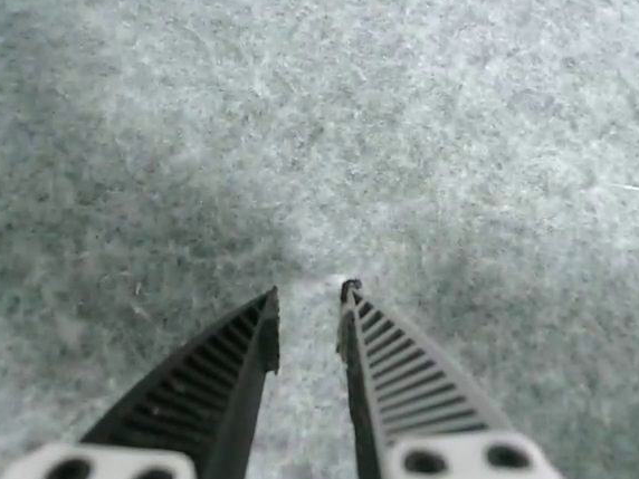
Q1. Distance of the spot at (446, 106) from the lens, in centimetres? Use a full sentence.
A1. In camera coordinates, the spot at (446, 106) has a depth of 18.4 centimetres.

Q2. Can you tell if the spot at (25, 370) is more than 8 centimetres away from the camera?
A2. Yes.

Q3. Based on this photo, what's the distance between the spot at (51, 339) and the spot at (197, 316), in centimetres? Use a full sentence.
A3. The vector from the spot at (51, 339) to the spot at (197, 316) has a length of 3.7 centimetres.

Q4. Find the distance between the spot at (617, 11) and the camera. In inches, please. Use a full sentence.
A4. The spot at (617, 11) is at a depth of 8.7 inches.

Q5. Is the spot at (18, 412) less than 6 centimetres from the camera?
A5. No.

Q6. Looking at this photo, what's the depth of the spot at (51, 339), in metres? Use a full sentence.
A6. The spot at (51, 339) has a depth from the camera of 0.133 metres.

